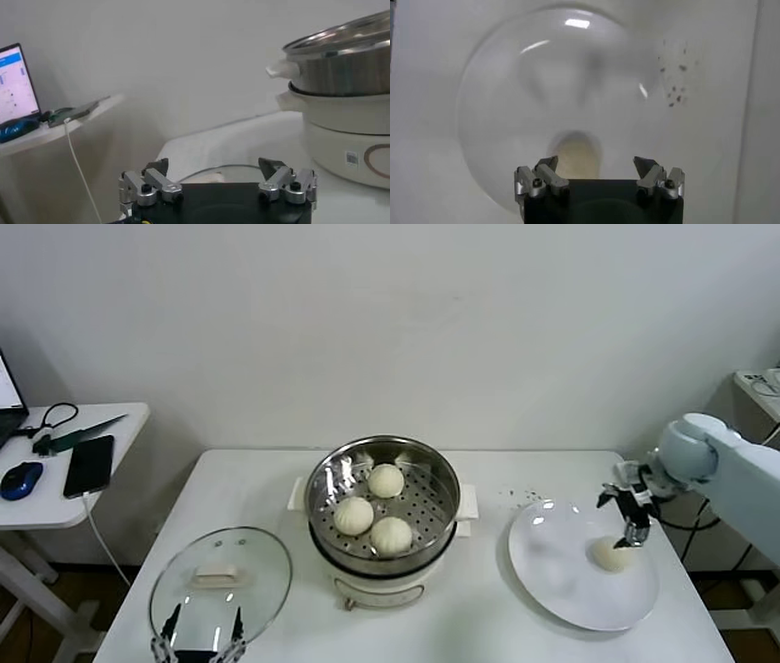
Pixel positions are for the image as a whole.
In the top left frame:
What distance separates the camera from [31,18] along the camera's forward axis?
0.76 meters

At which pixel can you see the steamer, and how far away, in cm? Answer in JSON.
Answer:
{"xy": [364, 111], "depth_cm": 27.5}

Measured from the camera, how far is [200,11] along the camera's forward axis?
0.67 m

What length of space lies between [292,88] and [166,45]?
1.491 ft

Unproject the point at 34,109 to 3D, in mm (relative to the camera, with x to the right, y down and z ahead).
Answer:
(-516, -10, 735)

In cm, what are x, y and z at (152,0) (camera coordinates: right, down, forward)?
(-12.9, -33.9, 68.3)

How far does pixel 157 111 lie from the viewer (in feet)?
2.59

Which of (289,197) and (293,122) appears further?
(293,122)

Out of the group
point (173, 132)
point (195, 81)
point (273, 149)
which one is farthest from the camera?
point (173, 132)

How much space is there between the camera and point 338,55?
27.0 centimetres

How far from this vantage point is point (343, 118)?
0.30m

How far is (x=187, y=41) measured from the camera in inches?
27.70

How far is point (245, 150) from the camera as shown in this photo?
0.55m

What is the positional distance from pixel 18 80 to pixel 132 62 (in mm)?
367

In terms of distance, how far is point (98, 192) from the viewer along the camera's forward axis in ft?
3.05

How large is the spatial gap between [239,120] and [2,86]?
776mm

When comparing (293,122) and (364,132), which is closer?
(364,132)

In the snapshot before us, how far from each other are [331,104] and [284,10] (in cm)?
43.8
